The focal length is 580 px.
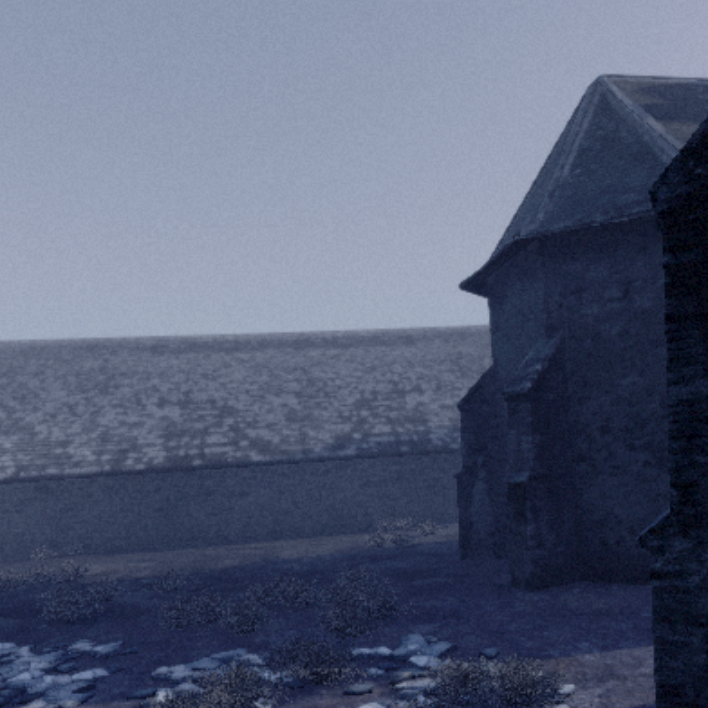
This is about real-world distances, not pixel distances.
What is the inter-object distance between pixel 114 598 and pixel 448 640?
27.1 ft

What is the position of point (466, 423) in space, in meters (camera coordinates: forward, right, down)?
(15.08, 2.96, 1.93)

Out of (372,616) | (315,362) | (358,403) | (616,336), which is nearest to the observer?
(372,616)

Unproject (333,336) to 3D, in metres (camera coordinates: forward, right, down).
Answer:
(29.31, -1.05, -0.62)

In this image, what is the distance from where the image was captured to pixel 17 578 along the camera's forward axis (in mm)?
14604

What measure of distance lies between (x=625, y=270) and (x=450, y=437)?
12.4 metres

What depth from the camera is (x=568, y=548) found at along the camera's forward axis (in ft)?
38.0

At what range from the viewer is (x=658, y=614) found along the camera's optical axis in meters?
4.39

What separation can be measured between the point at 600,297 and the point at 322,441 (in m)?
13.0

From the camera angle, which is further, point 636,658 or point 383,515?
point 383,515

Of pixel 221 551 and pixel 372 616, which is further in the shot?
pixel 221 551

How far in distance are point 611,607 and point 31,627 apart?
35.6 feet

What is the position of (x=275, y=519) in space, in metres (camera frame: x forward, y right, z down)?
(21.20, -2.99, 6.37)

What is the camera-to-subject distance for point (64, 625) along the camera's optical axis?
1065 cm

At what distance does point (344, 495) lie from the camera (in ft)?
71.5

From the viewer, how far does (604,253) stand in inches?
481

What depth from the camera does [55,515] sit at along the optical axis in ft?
65.6

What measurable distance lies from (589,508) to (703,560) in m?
7.83

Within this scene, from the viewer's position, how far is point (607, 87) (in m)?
14.9

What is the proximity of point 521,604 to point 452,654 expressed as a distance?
2.89 metres

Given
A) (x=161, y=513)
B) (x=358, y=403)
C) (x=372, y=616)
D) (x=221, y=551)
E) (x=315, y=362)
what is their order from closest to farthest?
(x=372, y=616), (x=221, y=551), (x=161, y=513), (x=358, y=403), (x=315, y=362)

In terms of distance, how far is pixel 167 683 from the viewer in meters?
7.42

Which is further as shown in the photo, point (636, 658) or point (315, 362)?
point (315, 362)
